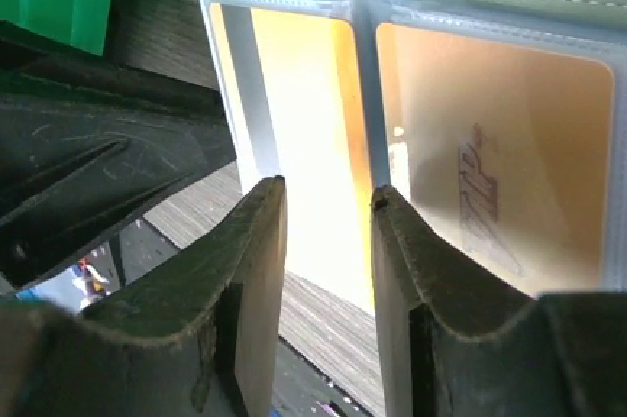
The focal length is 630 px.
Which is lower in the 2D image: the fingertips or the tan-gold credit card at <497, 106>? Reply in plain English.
In the 2D image, the fingertips appear lower than the tan-gold credit card at <497, 106>.
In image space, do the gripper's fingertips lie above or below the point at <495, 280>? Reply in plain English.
In the picture, the gripper's fingertips are above the point at <495, 280>.
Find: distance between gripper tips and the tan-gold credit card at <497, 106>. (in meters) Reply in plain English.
The straight-line distance between the gripper tips and the tan-gold credit card at <497, 106> is 0.05m.
